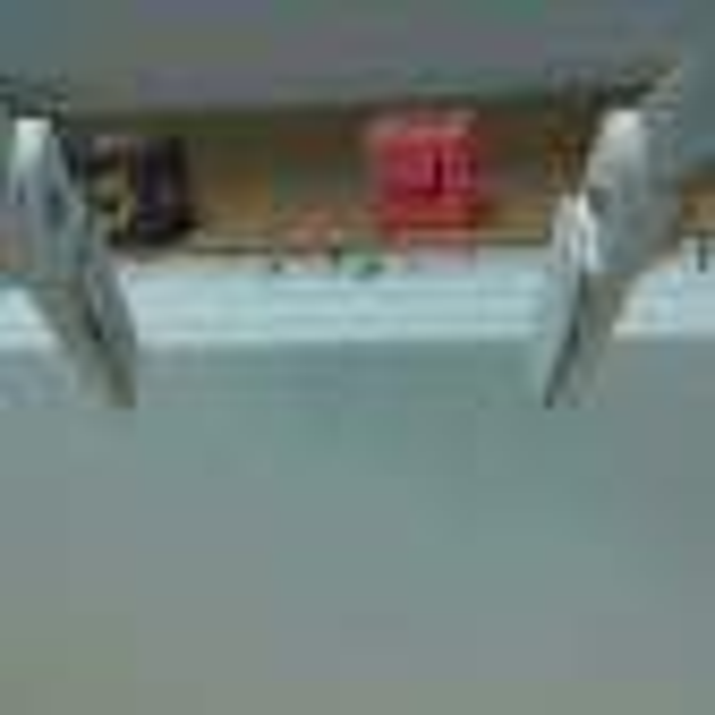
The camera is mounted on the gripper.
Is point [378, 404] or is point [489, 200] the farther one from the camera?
Probably point [489, 200].

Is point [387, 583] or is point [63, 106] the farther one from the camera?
Probably point [63, 106].

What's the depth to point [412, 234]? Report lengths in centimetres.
It's roughly 32.7 centimeters from the lens.

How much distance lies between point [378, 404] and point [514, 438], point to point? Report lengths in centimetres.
They're about 4.6 centimeters apart.

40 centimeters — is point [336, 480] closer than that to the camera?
Yes

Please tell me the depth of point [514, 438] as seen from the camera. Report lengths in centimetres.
Its depth is about 29.5 centimeters.

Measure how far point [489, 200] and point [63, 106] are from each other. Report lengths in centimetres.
The distance is about 41.9 centimeters.

